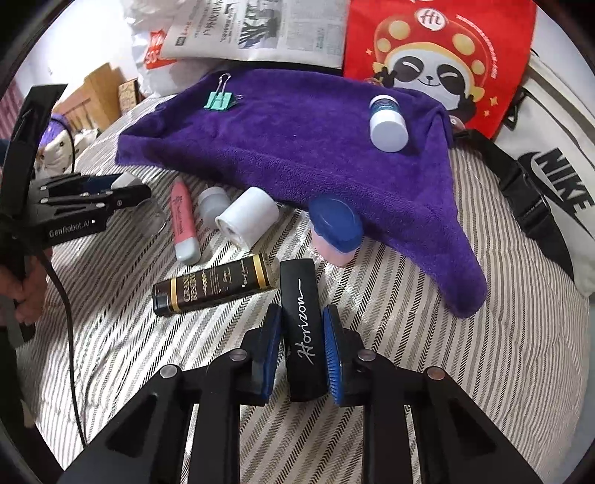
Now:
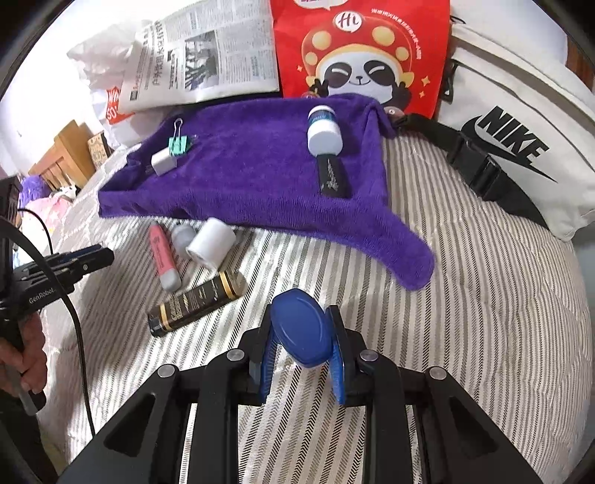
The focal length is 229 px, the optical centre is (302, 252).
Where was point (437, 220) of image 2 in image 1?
[487, 247]
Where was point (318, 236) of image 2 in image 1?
[373, 237]
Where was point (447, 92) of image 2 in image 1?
[511, 118]
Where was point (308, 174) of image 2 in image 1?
[364, 164]
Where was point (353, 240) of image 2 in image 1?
[410, 249]
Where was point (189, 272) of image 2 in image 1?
[212, 245]
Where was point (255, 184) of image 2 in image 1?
[305, 159]
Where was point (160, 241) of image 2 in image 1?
[182, 202]
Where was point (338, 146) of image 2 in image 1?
[401, 142]
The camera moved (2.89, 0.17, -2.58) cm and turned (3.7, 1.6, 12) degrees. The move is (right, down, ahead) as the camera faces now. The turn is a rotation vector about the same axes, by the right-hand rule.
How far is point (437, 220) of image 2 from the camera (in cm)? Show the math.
Match in image 1: (487, 247)
Lens distortion: too large to triangulate
Estimated depth ≈ 18.1 cm
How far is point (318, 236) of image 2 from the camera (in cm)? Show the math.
Match in image 1: (373, 237)
Lens distortion: small
Corrected for the turn = (373, 237) rotated by (-3.7, -1.6, -12) degrees = (363, 238)
Parallax in x = 363 − 318 = 45 px
Pixels from centre = 363 − 302 = 61 px
Depth = (focal length × move right − pixels from centre × move ahead) / parallax = (229 × 2.89 − 61 × (-2.58)) / 45 = (661.81 − (-157.38)) / 45 = 819.19 / 45 = 18.2 cm
